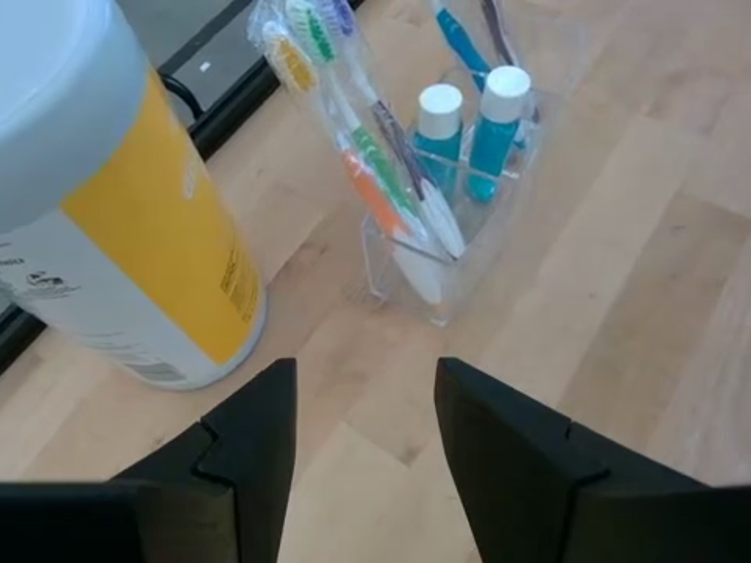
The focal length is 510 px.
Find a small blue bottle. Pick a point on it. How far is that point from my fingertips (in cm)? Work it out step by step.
Where the fingertips would meet: pixel (363, 375), depth: about 11.0 cm
Small blue bottle: pixel (509, 80), depth: about 26.5 cm
Ahead = object depth - fingertip depth = 26.5 - 11.0 = 15.5 cm
Right of the fingertips: about 9.1 cm
Down from the fingertips: about -12.8 cm
Straight-line distance = sqrt(ahead^2 + right^2 + down^2) = sqrt(15.5^2 + 9.1^2 + (-12.8)^2) = 22.1 cm
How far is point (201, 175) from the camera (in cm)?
22.5
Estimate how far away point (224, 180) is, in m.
0.386
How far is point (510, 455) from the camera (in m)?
0.072
